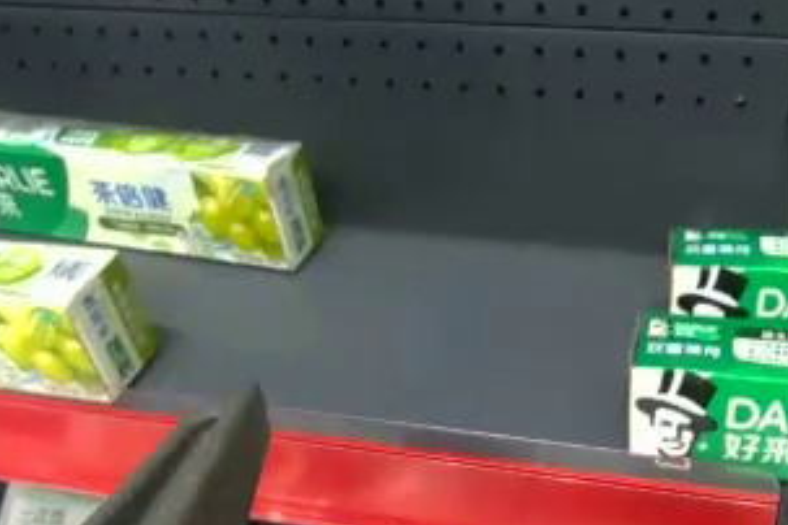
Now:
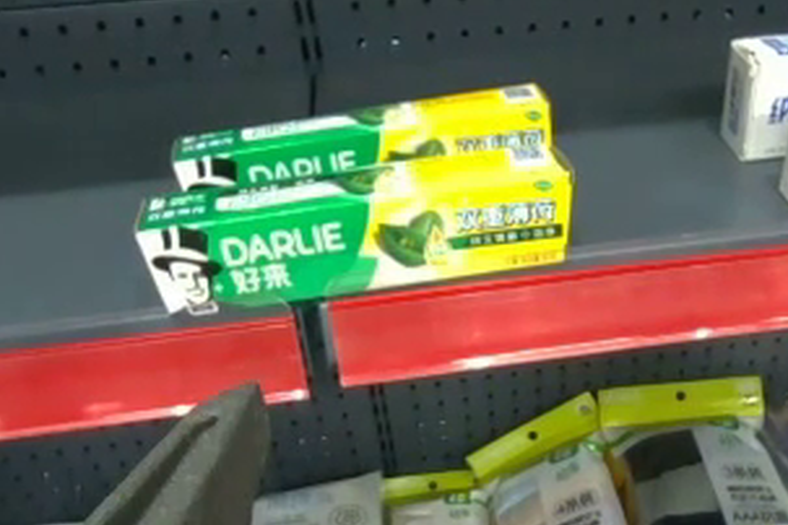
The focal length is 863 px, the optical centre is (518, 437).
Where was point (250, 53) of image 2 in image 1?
[728, 105]
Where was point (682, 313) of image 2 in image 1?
out of view
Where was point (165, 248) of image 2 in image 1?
[659, 390]
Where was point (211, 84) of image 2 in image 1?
[674, 134]
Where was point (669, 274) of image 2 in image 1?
out of view
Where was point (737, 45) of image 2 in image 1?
out of view
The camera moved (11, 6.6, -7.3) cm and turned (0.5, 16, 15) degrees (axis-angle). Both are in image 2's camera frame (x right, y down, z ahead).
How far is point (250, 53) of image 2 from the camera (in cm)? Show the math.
Match in image 1: (728, 105)
Lens distortion: small
Corrected for the turn = (728, 105) rotated by (-0.5, -16, -15) degrees = (396, 107)
Shift in x = 396 - 250 = 146 px
Pixels from centre = 396 - 518 = -122 px
Depth = (focal length · move right - pixels from centre · move ahead) / shift = (863 · 11 - (-122) · (-7.3)) / 146 = (9493 - 890.6) / 146 = 8602.4 / 146 = 58.9 cm
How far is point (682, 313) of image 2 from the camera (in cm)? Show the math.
Match in image 1: out of view, so can't triangulate
Estimated depth ≈ 41.0 cm
